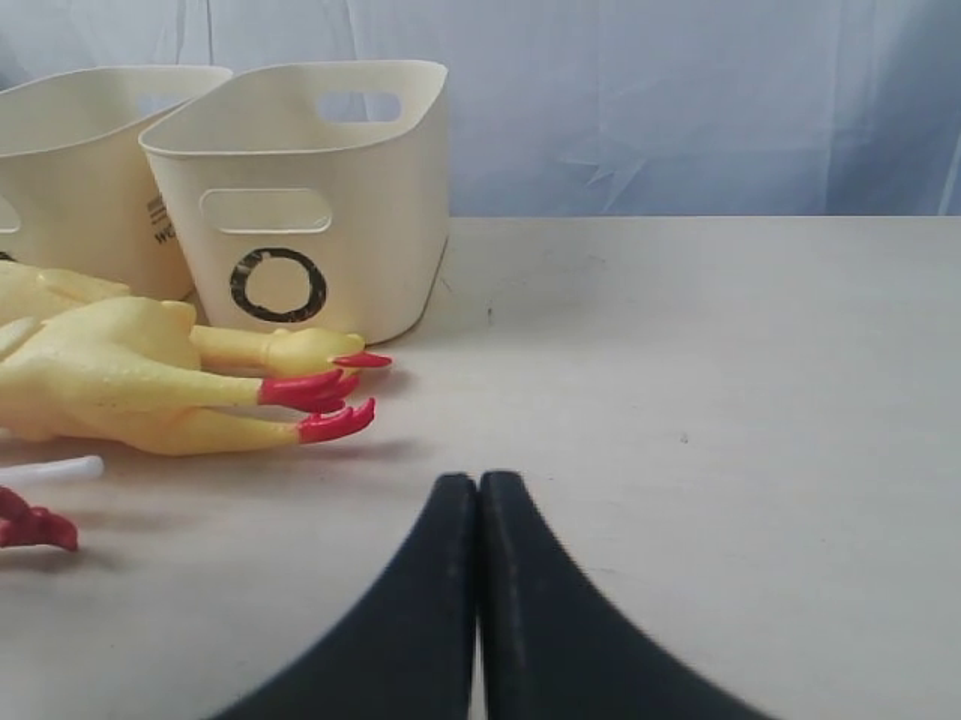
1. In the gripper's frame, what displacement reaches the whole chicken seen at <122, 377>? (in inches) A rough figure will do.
Left: 7 in; down: 3 in; forward: 10 in
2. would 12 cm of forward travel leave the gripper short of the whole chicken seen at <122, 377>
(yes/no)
Yes
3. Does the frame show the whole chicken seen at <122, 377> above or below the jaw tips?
Above
